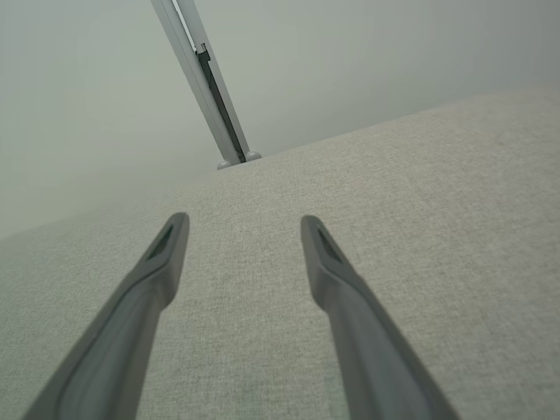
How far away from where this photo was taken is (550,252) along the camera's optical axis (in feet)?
0.594

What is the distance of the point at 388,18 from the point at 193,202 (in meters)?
0.512

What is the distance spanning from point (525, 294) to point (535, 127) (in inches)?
7.82

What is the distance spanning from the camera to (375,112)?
25.76 inches

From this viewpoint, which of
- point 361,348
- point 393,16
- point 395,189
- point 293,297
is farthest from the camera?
point 393,16

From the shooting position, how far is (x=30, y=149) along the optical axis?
65.0 centimetres

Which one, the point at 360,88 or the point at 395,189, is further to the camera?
the point at 360,88

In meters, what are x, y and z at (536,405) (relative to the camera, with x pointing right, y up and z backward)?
(0.112, -0.085, -0.130)

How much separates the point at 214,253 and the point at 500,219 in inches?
8.49

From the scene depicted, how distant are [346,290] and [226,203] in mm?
252

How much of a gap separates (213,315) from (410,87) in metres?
0.626

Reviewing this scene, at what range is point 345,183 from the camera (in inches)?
11.27

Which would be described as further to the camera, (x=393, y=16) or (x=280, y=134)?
(x=280, y=134)

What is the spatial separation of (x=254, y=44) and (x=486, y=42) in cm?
45.0

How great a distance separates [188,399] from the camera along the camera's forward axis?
0.163 metres

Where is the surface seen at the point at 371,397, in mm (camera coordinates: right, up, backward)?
(18, -38, -60)

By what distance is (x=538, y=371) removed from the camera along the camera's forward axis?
13.9 cm

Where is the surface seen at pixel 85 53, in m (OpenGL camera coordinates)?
(-0.401, 0.325, -0.542)

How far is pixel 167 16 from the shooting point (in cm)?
52.1

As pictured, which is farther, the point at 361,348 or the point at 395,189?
the point at 395,189

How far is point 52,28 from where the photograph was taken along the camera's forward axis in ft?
1.677

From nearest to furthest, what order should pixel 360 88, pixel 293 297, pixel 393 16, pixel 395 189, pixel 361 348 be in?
pixel 361 348 → pixel 293 297 → pixel 395 189 → pixel 393 16 → pixel 360 88

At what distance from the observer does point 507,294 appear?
0.168 meters
